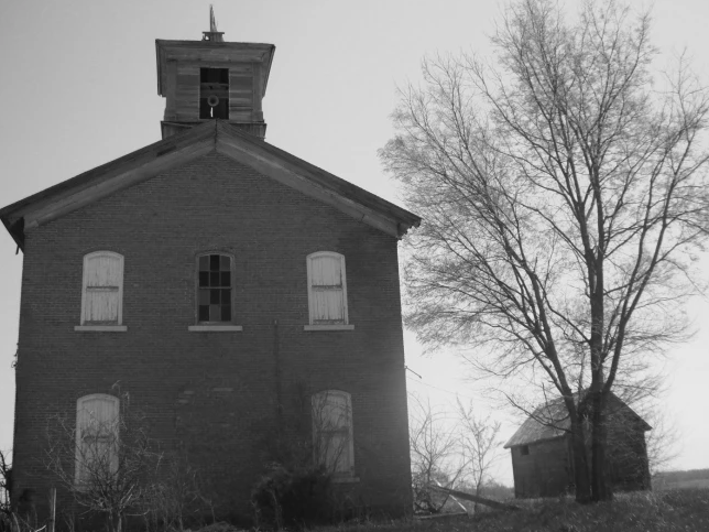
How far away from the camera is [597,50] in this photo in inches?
769

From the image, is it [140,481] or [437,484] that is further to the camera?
[437,484]

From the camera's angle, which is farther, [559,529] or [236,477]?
[236,477]

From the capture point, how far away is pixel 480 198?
65.7 feet

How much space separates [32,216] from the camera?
18.7 meters

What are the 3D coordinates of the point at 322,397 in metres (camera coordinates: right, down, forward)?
(-0.72, 2.90, 18.69)

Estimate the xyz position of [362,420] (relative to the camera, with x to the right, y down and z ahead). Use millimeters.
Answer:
(184, 3406, 18663)

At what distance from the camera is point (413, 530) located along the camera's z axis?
14.7m

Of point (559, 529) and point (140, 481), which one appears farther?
point (140, 481)

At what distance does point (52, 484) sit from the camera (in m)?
17.2

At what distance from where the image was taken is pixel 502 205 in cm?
2001

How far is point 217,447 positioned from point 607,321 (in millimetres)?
9067

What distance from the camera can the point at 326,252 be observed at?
1975cm

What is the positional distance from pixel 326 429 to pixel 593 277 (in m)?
6.97

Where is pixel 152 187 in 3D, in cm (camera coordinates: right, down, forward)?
(-466, -180, 1949)

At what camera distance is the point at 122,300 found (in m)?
18.6

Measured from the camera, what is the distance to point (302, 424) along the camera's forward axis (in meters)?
18.3

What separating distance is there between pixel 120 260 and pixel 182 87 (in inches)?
241

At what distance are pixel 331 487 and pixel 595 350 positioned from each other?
6.44 metres

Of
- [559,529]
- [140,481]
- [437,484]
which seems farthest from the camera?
[437,484]

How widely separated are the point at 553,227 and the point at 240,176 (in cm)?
748

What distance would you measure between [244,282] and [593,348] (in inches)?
312

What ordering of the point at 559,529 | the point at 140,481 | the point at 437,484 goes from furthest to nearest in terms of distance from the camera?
the point at 437,484 → the point at 140,481 → the point at 559,529
